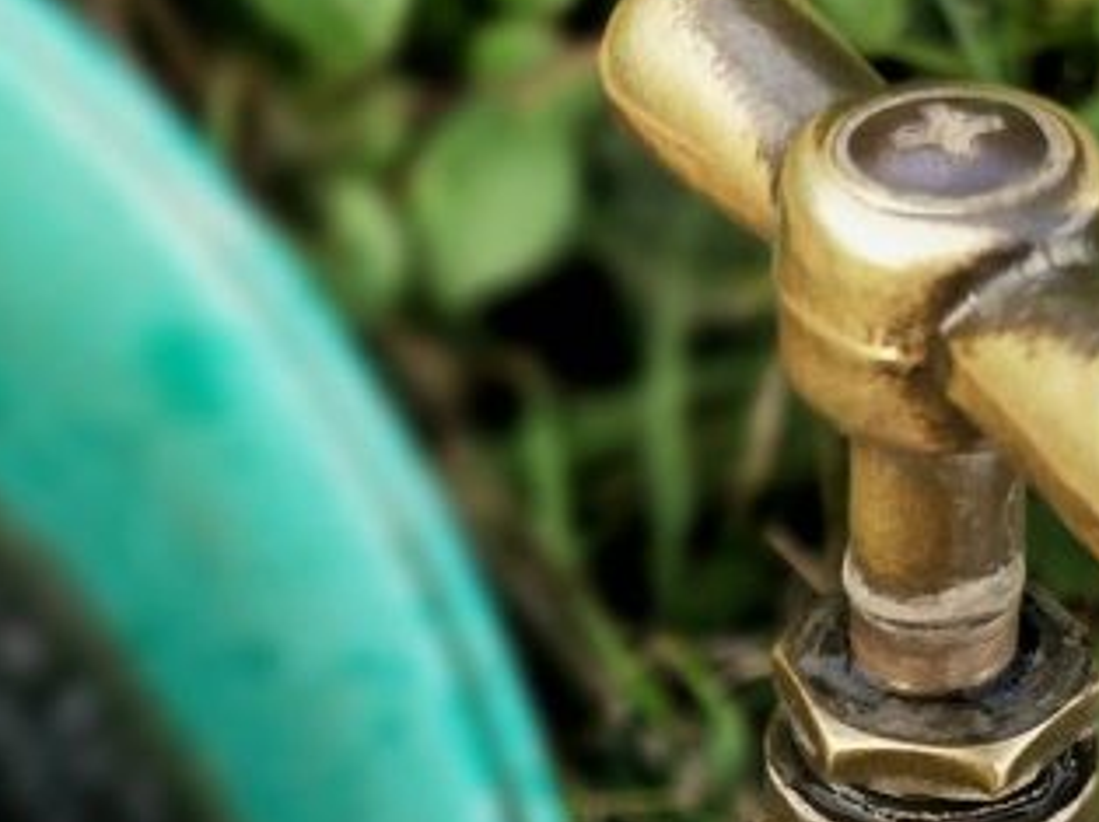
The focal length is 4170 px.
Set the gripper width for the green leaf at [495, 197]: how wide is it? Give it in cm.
2.6 cm
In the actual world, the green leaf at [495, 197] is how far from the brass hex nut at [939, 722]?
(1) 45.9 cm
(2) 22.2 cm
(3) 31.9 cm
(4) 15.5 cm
2
